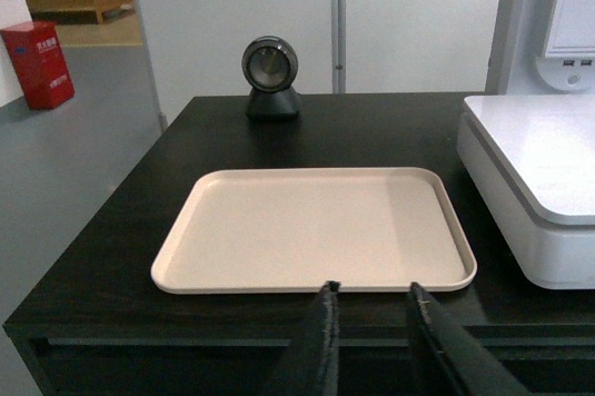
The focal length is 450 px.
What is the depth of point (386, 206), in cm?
51.4
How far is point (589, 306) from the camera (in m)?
0.374
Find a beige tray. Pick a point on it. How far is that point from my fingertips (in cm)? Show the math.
Where the fingertips would meet: at (367, 291), depth ~ 10.0 cm
Beige tray: at (372, 229), depth ~ 47.6 cm
Ahead = object depth - fingertip depth = 47.6 - 10.0 = 37.6 cm
Right of the fingertips ~ 3.8 cm
Down from the fingertips ~ 1.9 cm
Total distance = sqrt(ahead**2 + right**2 + down**2) = sqrt(37.6**2 + 3.8**2 + 1.9**2) = 37.8 cm
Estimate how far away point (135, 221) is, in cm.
50.4
